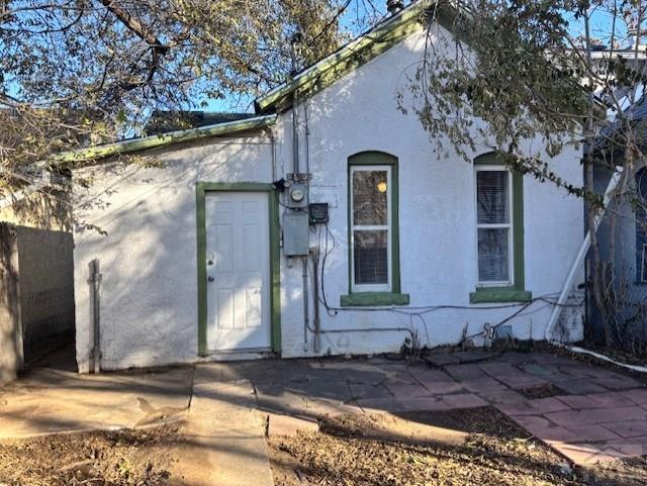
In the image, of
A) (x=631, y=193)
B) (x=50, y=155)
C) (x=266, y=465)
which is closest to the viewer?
(x=266, y=465)

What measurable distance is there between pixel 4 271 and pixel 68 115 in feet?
6.64

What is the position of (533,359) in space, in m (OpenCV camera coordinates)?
(2.67, 1.48, 6.92)

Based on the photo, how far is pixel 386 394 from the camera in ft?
18.5

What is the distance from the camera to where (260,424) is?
4781 mm

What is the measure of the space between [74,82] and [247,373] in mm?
3872

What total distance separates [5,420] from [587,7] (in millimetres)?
6938

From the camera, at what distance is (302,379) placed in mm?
6168

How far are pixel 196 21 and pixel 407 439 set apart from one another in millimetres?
5273

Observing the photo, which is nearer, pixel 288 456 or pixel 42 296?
pixel 288 456

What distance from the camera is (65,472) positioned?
3883mm

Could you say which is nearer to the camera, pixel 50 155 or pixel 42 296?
pixel 50 155

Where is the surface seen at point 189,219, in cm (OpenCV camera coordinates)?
(-169, -29, 685)

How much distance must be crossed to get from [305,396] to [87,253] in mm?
3252

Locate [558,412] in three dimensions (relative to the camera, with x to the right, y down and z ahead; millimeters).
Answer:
(2168, 1567, 5023)

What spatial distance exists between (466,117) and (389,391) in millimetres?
3688

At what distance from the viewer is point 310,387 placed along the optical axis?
5871 millimetres

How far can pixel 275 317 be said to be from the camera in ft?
23.0

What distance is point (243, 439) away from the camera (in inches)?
175

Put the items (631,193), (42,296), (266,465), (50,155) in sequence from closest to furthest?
(266,465) → (50,155) → (631,193) → (42,296)

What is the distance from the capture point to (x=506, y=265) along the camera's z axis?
7.72m

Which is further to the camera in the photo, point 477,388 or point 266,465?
point 477,388

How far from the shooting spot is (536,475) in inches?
151
